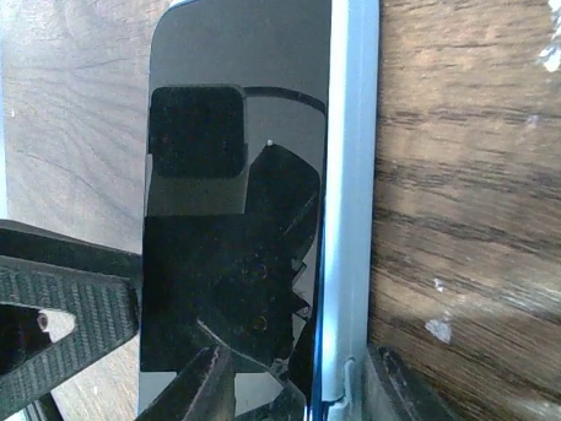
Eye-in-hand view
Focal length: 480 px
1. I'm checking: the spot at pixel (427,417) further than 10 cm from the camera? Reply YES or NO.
NO
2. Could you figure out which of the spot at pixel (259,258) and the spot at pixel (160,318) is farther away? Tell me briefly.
Farther: the spot at pixel (160,318)
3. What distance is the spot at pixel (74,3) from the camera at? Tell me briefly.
Approximately 24.7 cm.
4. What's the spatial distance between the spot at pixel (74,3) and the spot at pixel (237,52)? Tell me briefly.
Estimated: 18.6 cm.
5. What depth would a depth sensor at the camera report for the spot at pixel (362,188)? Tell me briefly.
Approximately 8.9 cm.
